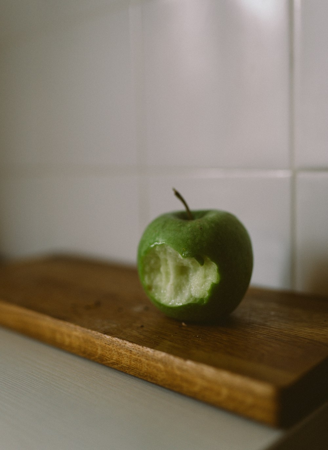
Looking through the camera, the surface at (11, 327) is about 0.53 m away.
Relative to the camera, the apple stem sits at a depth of 0.48 m.
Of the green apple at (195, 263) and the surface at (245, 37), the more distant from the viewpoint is the surface at (245, 37).
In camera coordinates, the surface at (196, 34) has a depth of 0.57 m.
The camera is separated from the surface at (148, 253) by 0.47 m.
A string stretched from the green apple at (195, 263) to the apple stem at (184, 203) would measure 0.04 m.
